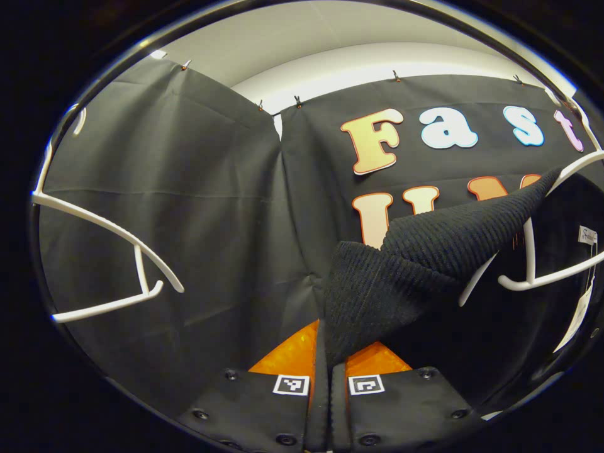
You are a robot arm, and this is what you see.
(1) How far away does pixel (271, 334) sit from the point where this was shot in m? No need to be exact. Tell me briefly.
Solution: The depth is 0.63 metres.
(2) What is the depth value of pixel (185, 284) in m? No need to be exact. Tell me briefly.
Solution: Roughly 0.44 metres.
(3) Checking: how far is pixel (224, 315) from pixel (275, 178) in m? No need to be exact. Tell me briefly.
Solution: Somewhere around 0.63 metres.
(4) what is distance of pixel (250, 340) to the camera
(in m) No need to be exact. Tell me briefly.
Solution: 0.55 metres or so.
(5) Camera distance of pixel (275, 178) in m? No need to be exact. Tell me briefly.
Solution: I'd say 0.84 metres.
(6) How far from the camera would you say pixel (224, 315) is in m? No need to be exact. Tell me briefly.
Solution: The camera is 0.51 metres from pixel (224, 315).
